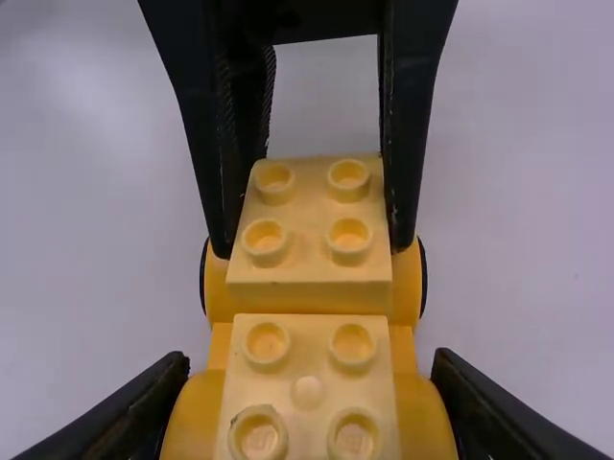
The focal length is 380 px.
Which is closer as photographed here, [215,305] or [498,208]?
[215,305]

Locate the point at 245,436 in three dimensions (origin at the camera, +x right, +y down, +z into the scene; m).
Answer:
(-0.011, 0.036, 0.067)

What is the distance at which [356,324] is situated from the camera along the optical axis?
77 mm

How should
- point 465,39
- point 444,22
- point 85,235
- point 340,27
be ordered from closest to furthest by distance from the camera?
point 444,22 < point 340,27 < point 85,235 < point 465,39

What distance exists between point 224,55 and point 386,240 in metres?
0.052

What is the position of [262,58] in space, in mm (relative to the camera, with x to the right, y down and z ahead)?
(-14, -55, 117)

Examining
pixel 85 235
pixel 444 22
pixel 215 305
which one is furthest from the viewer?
pixel 85 235

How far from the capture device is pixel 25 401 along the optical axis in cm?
10.8

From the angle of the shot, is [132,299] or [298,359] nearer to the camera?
[298,359]

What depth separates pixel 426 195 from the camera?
15.4cm

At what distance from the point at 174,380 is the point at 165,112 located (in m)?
0.152

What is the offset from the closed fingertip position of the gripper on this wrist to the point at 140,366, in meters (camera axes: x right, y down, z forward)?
(-0.052, 0.005, 0.019)

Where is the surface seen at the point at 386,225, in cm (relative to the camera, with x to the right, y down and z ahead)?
(1.7, -0.2, 8.0)

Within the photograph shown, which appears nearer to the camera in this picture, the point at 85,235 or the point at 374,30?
the point at 374,30

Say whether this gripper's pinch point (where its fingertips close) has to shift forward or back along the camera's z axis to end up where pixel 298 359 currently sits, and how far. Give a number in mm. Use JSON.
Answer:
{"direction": "back", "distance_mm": 20}

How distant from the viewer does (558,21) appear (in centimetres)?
24.8

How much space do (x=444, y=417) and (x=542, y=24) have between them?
0.277 m

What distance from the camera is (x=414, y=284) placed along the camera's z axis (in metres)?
0.097

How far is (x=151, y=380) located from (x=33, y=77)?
0.230 metres

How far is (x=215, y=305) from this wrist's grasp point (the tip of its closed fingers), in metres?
0.030

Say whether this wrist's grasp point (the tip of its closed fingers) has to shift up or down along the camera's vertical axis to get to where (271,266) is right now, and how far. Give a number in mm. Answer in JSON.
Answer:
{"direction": "up", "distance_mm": 28}

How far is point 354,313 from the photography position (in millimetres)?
80

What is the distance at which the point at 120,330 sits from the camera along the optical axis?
0.121 metres

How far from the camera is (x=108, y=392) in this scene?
10.9 centimetres

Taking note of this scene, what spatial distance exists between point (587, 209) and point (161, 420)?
0.541ft

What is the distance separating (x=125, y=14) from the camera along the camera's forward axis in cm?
27.0
